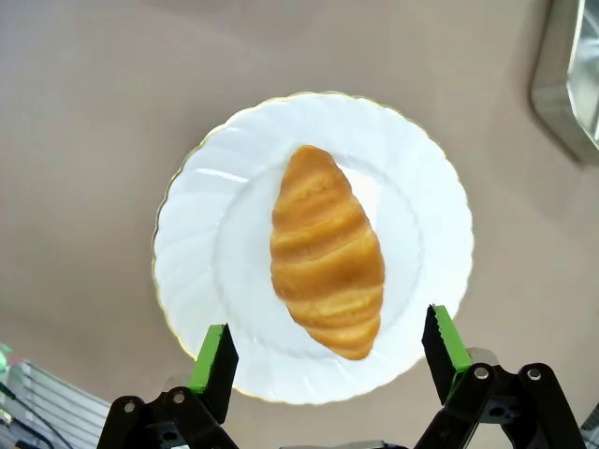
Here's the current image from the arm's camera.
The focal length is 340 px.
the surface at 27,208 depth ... 197 millimetres
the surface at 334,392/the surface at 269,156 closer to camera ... the surface at 269,156
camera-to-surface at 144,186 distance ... 208 millimetres
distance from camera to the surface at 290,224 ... 197 millimetres
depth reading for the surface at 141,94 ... 194 millimetres
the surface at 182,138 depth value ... 204 millimetres
